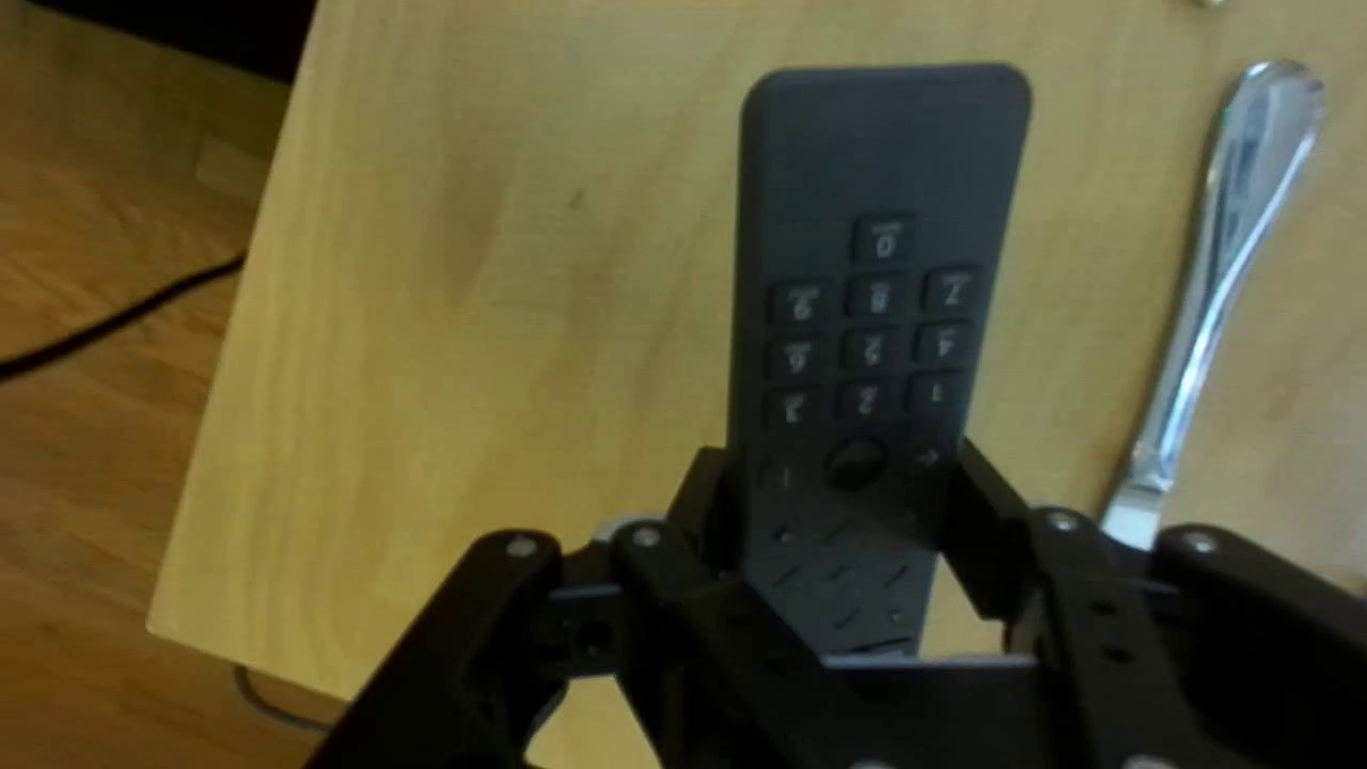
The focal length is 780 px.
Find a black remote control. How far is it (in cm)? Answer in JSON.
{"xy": [880, 147], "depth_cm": 11.8}
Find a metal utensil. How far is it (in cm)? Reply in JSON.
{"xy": [1274, 110], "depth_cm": 21.6}
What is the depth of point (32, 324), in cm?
107.0
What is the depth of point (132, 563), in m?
1.15
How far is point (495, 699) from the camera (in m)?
0.09
